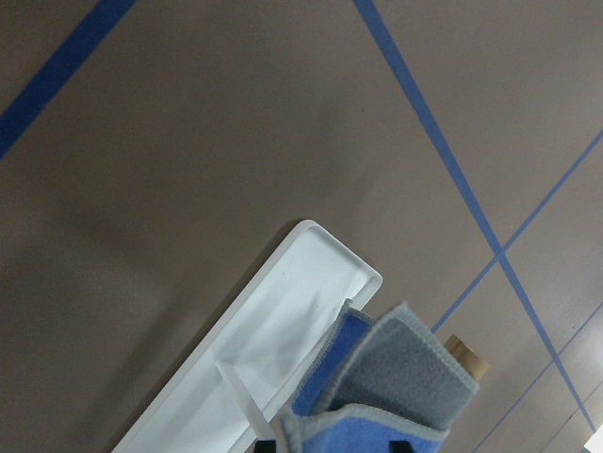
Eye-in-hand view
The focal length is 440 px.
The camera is twenty-one centimetres above the tabletop.
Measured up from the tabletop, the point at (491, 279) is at zero centimetres.
